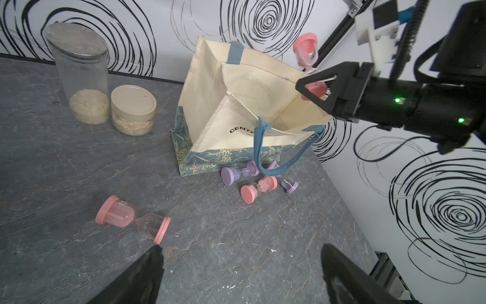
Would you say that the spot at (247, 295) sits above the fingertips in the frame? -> no
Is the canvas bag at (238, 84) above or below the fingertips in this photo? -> above
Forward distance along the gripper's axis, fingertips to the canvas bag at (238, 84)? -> 382 mm
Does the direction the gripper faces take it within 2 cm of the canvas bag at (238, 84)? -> no
